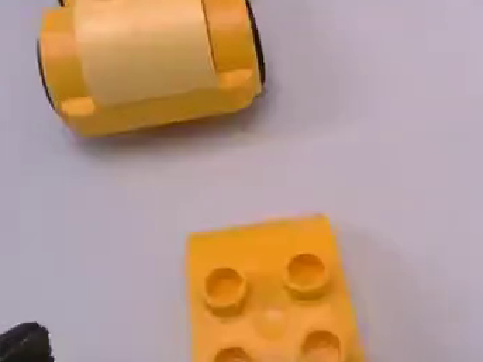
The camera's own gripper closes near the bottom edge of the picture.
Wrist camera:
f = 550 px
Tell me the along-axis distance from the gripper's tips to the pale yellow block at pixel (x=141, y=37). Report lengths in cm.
6.7 cm
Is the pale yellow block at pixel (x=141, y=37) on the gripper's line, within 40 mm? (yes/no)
no
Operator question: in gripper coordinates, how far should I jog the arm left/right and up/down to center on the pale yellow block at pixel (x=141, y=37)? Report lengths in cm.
4.5 cm to the left, 3.7 cm up
